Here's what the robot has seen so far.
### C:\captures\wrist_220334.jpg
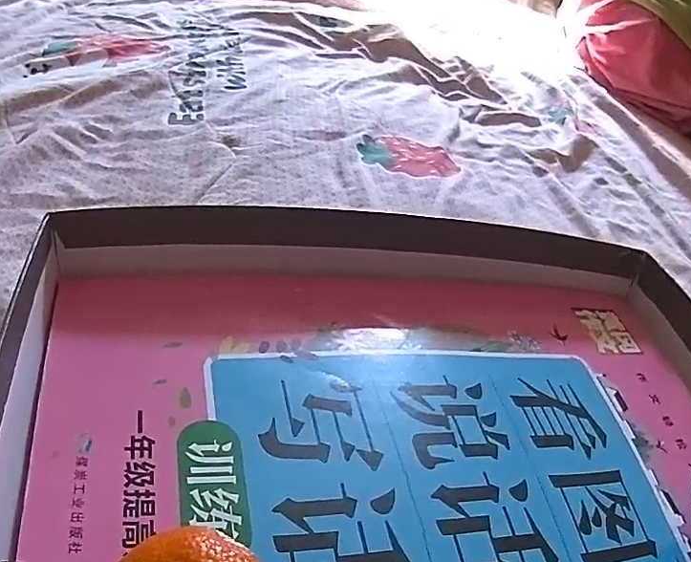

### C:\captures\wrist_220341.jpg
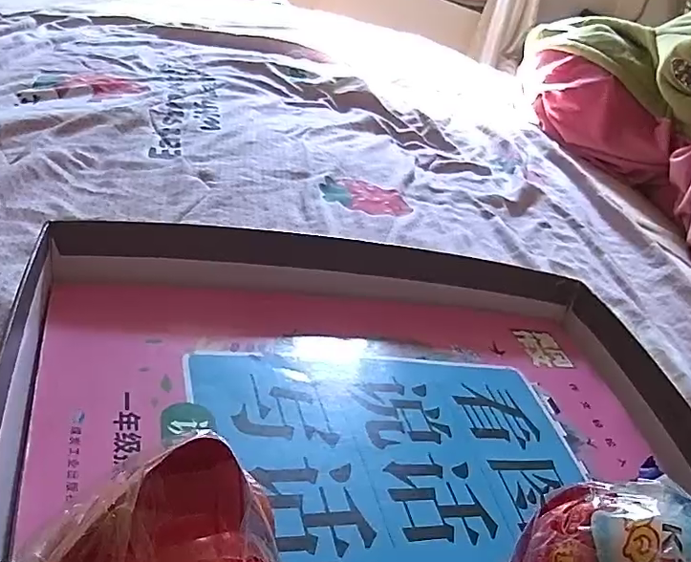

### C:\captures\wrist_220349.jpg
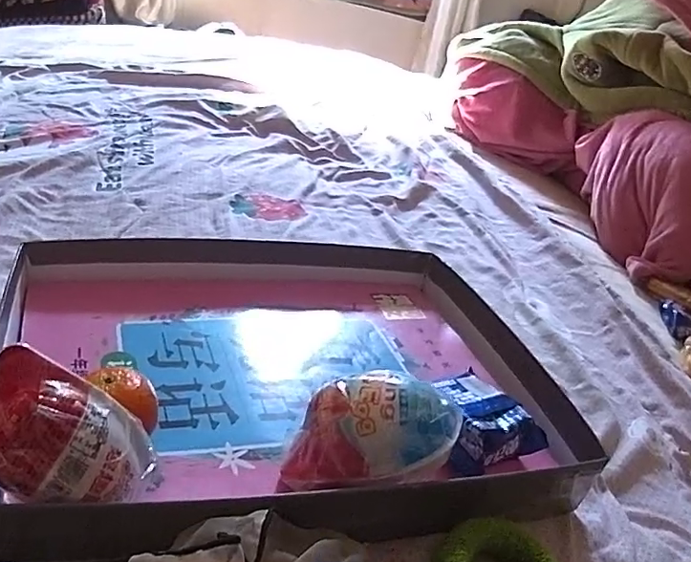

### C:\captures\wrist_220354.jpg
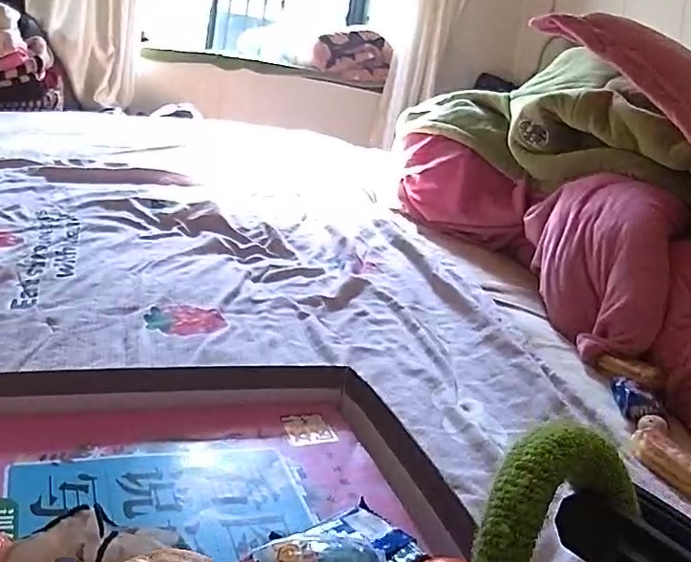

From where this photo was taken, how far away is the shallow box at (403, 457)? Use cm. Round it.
It's 36 cm away.

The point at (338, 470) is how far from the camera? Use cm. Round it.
It's 35 cm away.

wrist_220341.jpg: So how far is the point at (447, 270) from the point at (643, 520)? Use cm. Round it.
Around 20 cm, point to point.

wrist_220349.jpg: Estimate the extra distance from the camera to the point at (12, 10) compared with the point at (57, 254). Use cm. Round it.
118 cm, approximately.

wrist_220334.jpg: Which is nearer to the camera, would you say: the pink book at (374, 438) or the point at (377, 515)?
The point at (377, 515), it seems.

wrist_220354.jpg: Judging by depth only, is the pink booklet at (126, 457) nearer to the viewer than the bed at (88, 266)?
yep

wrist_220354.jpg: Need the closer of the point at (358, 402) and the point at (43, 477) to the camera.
The point at (43, 477) is closest.

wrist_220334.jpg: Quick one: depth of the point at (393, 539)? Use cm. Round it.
Somewhere near 16 cm.

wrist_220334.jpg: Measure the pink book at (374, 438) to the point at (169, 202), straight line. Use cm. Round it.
Somewhere around 17 cm.

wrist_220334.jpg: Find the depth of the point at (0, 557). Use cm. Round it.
I'd say 12 cm.

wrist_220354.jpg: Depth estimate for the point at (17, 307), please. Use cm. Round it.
Maybe 45 cm.

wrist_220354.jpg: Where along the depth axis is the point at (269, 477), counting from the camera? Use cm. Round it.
Approximately 33 cm.

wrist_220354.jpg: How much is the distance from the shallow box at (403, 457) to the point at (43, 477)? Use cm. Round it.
Somewhere around 22 cm.

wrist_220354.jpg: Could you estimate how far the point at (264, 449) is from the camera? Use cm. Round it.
Roughly 36 cm.

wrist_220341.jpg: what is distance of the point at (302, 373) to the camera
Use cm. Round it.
The point at (302, 373) sits about 24 cm away.

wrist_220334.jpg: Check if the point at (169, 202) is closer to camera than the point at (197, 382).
nope

